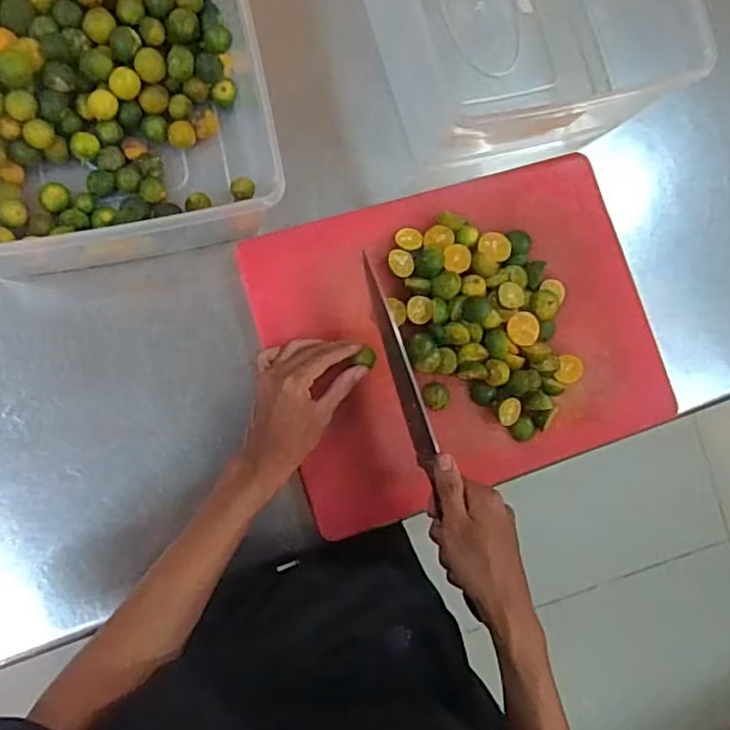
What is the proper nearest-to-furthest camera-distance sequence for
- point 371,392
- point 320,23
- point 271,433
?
point 271,433, point 371,392, point 320,23

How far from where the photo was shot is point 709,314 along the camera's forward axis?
0.733 m

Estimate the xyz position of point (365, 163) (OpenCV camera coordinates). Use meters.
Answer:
(-0.003, -0.220, 0.653)

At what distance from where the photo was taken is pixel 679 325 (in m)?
0.727

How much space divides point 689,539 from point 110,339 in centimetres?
158.5

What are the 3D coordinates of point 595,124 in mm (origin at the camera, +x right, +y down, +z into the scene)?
(254, -273, 704)

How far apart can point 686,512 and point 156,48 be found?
1645mm

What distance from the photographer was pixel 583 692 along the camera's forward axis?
1.555m

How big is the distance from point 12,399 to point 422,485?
38.9cm

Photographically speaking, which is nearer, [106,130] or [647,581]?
[106,130]

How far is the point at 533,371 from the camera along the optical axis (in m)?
0.617

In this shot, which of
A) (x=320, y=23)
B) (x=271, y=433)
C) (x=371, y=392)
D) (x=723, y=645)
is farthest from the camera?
(x=723, y=645)

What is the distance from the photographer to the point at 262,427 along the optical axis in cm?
53.2

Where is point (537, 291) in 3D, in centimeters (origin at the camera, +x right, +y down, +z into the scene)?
(16.8, -7.6, 62.7)

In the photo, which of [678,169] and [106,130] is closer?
[106,130]

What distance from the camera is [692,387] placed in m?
0.708

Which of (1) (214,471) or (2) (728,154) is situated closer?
(1) (214,471)

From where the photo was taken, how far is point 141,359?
1.878ft

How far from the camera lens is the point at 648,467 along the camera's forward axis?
164.5cm

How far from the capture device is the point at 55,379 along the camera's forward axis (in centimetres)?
55.3

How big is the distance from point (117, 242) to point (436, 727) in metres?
0.455

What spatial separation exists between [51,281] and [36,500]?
204 mm

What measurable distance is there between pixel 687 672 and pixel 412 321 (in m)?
1.446
